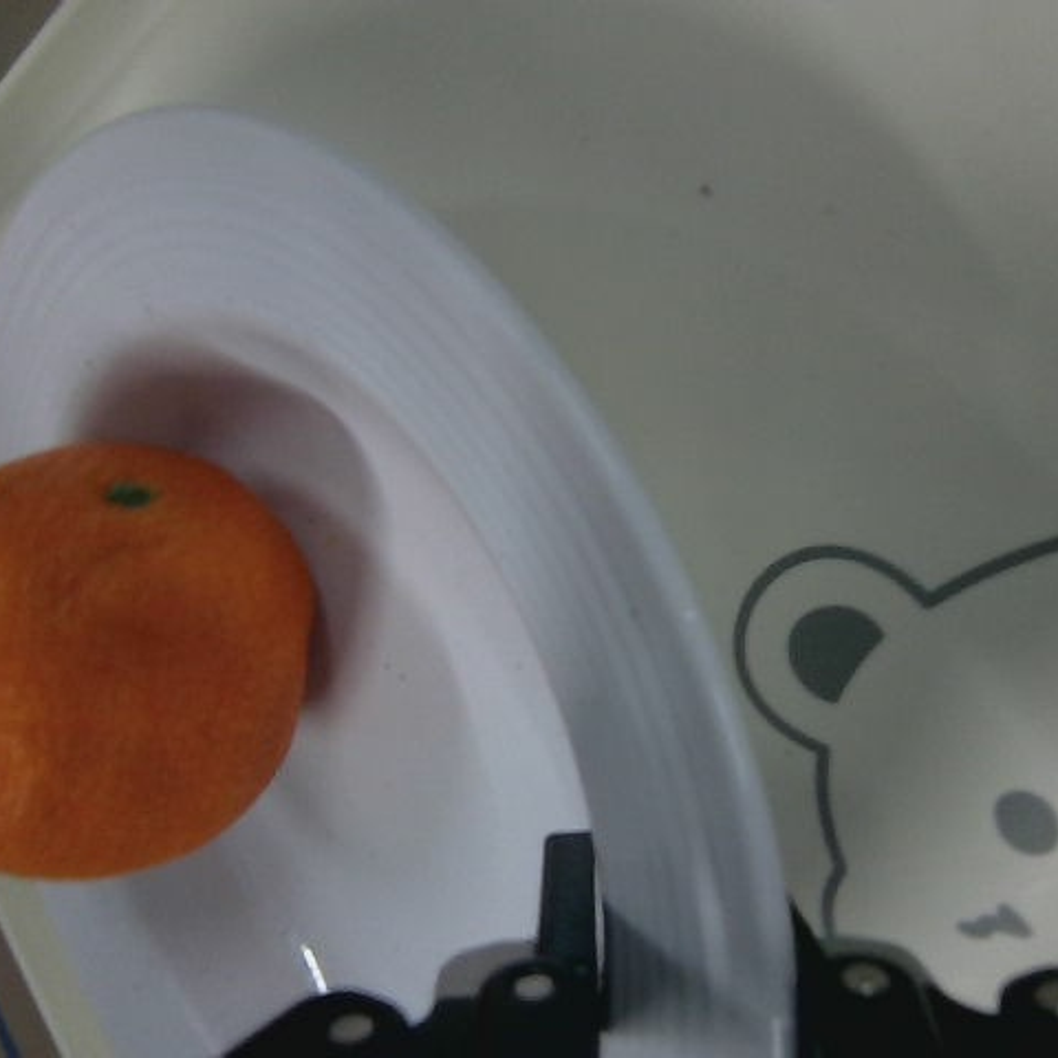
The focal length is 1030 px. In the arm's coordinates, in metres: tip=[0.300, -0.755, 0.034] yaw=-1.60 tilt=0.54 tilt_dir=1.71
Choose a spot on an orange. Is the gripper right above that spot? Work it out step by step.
Orange: at (104, 605)
Going straight down, the gripper lands at: (721, 824)
Error right in the image ≈ -0.065 m
Error up in the image ≈ 0.050 m
Image right, in the arm's axes = (cos(yaw), sin(yaw)) = (cos(-1.60), sin(-1.60)) = (-0.029, -1.000)
Image up, in the arm's axes = (-sin(yaw), cos(yaw)) = (1.000, -0.029)
Move = error right × image right + error up × image up = -0.065 × (-0.029, -1.000) + 0.050 × (1.000, -0.029) = (0.052, 0.064) m
Goal = tip + move = (0.300, -0.755) + (0.052, 0.064) = (0.352, -0.691) m
Distance to move = √(0.052² + 0.064²) = 0.082 m
Lined up (within 0.02 m)? 0.082 ≥ 0.02, so no
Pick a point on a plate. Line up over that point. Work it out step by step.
Plate: at (212, 292)
Going straight down, the gripper lands at: (721, 824)
Error right in the image ≈ -0.051 m
Error up in the image ≈ 0.094 m
Image right, in the arm's axes = (cos(yaw), sin(yaw)) = (cos(-1.60), sin(-1.60)) = (-0.029, -1.000)
Image up, in the arm's axes = (-sin(yaw), cos(yaw)) = (1.000, -0.029)
Move = error right × image right + error up × image up = -0.051 × (-0.029, -1.000) + 0.094 × (1.000, -0.029) = (0.095, 0.048) m
Goal = tip + move = (0.300, -0.755) + (0.095, 0.048) = (0.395, -0.707) m
Distance to move = √(0.095² + 0.048²) = 0.106 m
Lined up before moving (within 0.02 m)? 0.106 ≥ 0.02, so no
